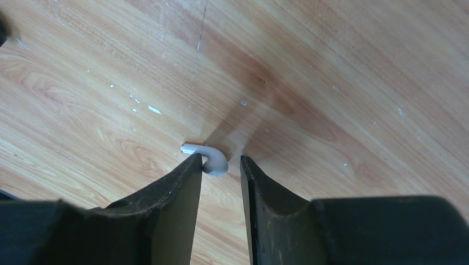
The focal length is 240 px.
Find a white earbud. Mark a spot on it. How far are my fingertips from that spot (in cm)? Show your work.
Where the fingertips would meet: pixel (222, 159), depth ≈ 14.9 cm
White earbud: pixel (215, 165), depth ≈ 15.3 cm
Forward = object depth - fingertip depth = 15.3 - 14.9 = 0.4 cm
Right of the fingertips ≈ -0.4 cm
Down from the fingertips ≈ 0.4 cm
Straight-line distance = sqrt(forward^2 + right^2 + down^2) = sqrt(0.4^2 + (-0.4)^2 + 0.4^2) = 0.7 cm
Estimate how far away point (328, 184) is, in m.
0.149
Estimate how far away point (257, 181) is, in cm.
9.5
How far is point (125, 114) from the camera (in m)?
0.147
